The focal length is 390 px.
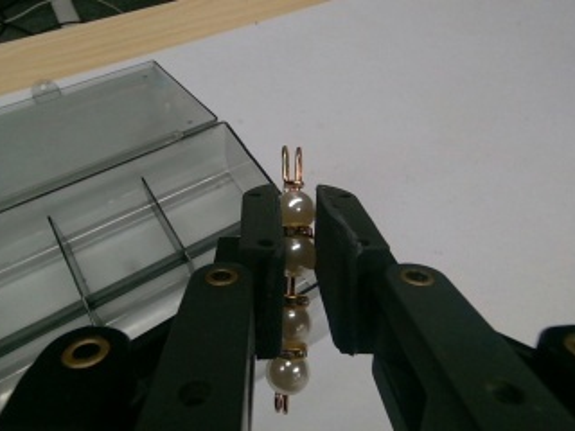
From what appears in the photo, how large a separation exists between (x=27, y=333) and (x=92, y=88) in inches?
7.85

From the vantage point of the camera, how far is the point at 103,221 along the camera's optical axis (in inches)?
9.84

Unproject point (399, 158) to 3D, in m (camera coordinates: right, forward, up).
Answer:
(0.087, 0.309, 0.044)

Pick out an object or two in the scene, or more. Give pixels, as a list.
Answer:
- open clear compartment box (24, 261)
- pearl hairpin (293, 286)

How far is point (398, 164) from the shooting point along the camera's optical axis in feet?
1.00

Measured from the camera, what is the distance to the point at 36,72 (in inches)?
13.63

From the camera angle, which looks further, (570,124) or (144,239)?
(570,124)

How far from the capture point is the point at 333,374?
220 millimetres

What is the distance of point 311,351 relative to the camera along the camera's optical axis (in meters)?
0.23

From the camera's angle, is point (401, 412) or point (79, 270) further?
point (79, 270)

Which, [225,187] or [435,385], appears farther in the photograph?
[225,187]

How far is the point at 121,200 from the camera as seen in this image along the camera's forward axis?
0.825 ft

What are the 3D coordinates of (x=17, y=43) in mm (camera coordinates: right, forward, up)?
(-261, 362, 166)

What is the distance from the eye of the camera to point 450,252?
0.888ft

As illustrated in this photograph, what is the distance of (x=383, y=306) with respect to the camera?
0.246ft

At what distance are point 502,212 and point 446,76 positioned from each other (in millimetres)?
149

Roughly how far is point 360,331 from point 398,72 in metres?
0.33

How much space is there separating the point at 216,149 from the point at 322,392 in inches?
6.53
